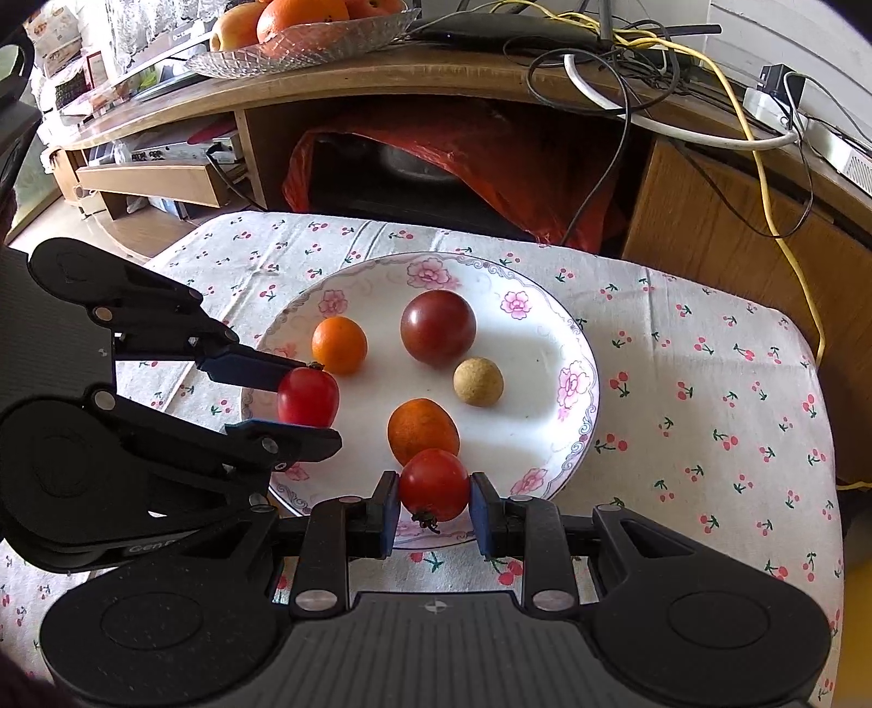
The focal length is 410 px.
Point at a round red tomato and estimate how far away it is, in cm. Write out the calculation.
Pixel: (433, 474)
Edges: (428, 518), (442, 449)
Span in the image = √((442 − 428)² + (518 − 449)²) = 70 px
Physical span ≈ 2.6 cm
Depth = focal length × physical span ÷ span in the image = 410 × 2.6 ÷ 70 = 15.2 cm
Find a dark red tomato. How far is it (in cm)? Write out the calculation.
Pixel: (437, 326)
Edges: (414, 358), (461, 296)
Span in the image = √((461 − 414)² + (358 − 296)²) = 78 px
Physical span ≈ 4.2 cm
Depth = focal length × physical span ÷ span in the image = 410 × 4.2 ÷ 78 = 22.1 cm
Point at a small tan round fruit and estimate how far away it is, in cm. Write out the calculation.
Pixel: (478, 382)
Edges: (453, 382), (504, 382)
Span in the image = 504 − 453 = 51 px
Physical span ≈ 2.6 cm
Depth = focal length × physical span ÷ span in the image = 410 × 2.6 ÷ 51 = 20.9 cm
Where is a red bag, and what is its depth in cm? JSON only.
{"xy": [490, 158], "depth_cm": 33.7}
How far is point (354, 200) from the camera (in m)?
0.418
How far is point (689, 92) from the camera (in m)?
0.227
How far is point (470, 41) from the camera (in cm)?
28.6
